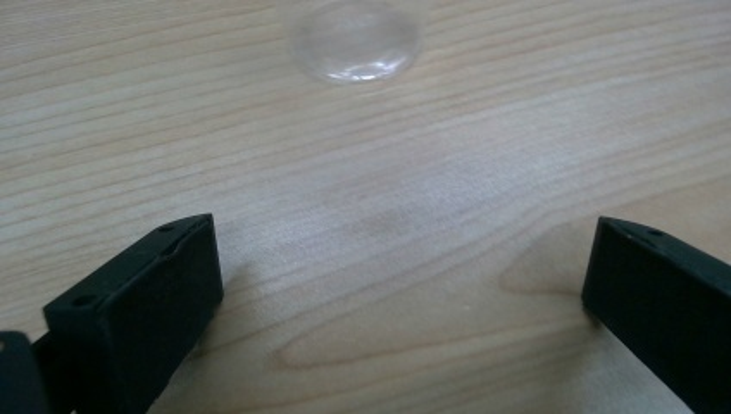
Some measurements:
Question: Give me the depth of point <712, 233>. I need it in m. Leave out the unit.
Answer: 0.103

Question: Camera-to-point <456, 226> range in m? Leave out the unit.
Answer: 0.105

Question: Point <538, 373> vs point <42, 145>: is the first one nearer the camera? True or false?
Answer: True.

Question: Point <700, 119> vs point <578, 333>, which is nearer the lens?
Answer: point <578, 333>

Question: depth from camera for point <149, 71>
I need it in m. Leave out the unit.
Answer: 0.130

